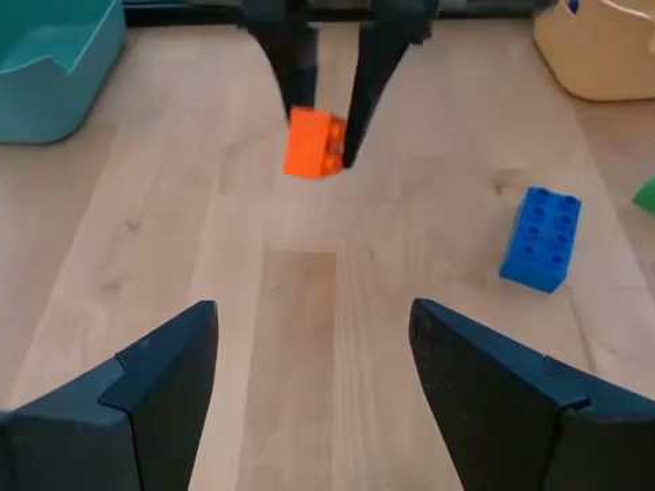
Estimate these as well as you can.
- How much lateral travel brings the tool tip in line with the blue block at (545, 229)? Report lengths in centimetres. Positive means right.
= 15.5
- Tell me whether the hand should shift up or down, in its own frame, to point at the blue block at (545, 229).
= down
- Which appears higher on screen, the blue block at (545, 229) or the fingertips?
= the blue block at (545, 229)
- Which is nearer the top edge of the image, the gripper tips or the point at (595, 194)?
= the point at (595, 194)
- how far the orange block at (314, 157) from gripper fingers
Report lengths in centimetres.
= 11.4
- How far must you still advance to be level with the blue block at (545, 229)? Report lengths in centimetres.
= 15.9
